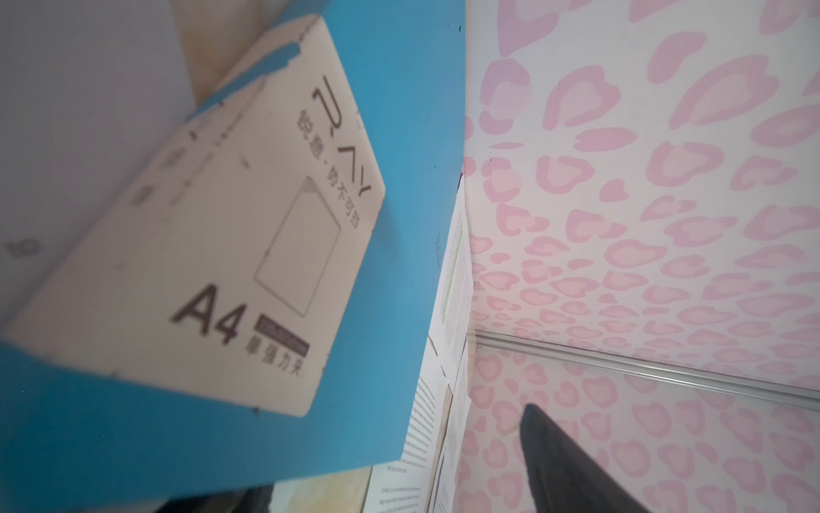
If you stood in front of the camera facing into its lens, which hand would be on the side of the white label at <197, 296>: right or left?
right
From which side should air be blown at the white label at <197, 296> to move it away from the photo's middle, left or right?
right
